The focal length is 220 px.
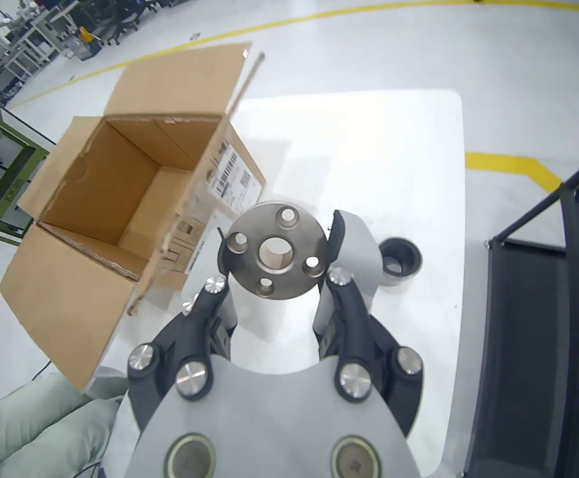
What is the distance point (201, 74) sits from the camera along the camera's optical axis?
32.1 cm

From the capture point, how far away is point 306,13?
1827mm

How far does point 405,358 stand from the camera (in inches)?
2.58

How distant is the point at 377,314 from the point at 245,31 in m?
2.730

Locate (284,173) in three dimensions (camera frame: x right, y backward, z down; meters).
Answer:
(0.003, -0.423, -0.116)

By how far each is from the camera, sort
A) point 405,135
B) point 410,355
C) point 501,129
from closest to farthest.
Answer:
point 410,355, point 405,135, point 501,129

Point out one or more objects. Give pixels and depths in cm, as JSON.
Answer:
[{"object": "round metal flange", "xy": [291, 272], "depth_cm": 12.0}]

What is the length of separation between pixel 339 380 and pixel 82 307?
0.307 meters

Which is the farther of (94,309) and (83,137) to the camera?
(83,137)

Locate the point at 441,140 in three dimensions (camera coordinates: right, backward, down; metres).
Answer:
(0.275, -0.354, -0.159)

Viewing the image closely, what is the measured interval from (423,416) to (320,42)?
2.199 m

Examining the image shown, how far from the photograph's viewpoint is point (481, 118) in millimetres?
1014

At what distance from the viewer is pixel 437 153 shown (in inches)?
13.70

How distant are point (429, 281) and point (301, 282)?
10.19 inches

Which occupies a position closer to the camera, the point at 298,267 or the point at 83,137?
the point at 298,267

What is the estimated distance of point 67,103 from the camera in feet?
8.407

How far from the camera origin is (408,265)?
0.266 m

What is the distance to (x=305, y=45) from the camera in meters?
1.640
